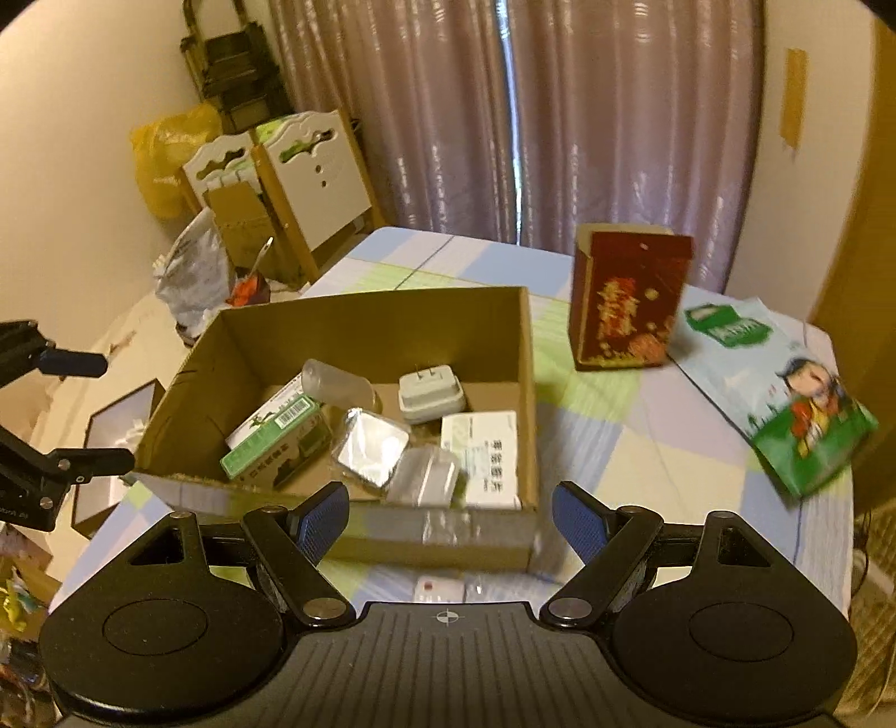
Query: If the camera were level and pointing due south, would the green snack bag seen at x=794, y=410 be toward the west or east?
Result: west
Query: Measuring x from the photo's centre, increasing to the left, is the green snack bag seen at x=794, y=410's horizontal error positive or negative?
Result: negative
